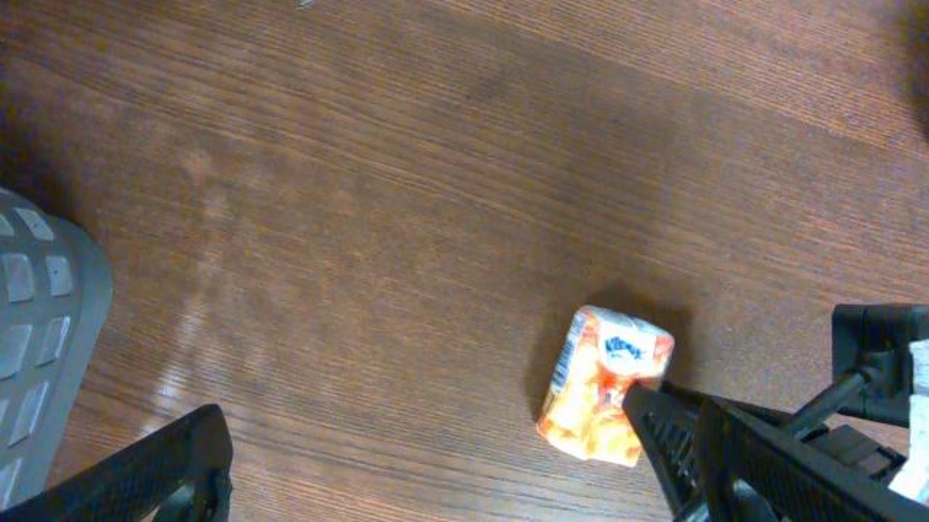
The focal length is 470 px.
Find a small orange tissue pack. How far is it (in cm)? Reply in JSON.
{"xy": [617, 347], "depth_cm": 24.9}
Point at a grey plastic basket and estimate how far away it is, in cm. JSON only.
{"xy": [55, 277], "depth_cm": 20.3}
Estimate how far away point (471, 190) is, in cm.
26.8
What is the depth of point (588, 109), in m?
0.271
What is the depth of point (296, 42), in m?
0.261
